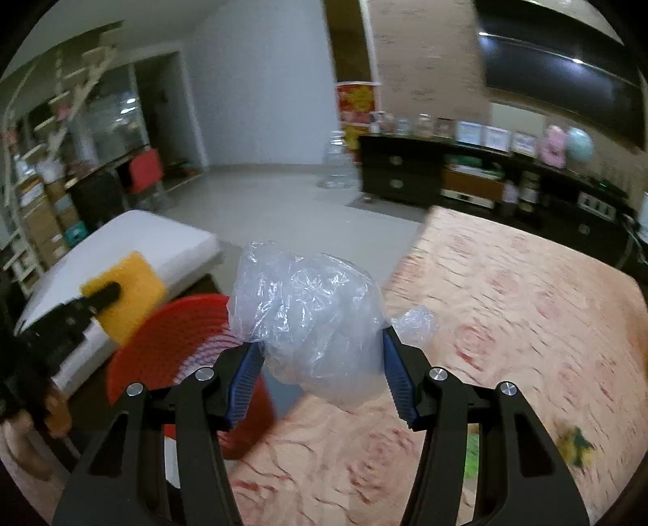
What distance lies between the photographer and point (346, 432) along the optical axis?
208 millimetres

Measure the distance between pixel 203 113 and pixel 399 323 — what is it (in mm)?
3629

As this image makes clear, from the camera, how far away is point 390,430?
7.99 inches

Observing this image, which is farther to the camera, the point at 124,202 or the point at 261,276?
the point at 124,202

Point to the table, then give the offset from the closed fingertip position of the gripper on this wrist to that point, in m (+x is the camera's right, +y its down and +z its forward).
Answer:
(527, 304), offset (0.317, 0.022, 0.159)

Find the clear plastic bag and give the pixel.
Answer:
[308,312]

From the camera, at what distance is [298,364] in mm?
93

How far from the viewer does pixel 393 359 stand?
0.091m

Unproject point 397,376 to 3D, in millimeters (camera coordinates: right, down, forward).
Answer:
(28, 41, 84)

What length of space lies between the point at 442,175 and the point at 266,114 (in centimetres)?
183.2

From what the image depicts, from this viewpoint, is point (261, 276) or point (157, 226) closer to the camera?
point (261, 276)

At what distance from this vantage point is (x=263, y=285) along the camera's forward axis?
103 millimetres

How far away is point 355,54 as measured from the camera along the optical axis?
1.283 metres

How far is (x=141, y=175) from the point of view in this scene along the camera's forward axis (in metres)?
1.692

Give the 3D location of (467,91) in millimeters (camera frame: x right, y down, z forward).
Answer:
(896, -1078, 1053)

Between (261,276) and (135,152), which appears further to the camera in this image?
(135,152)

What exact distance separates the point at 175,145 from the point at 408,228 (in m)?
4.066

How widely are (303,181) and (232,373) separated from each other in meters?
2.099

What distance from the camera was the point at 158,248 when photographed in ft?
1.678
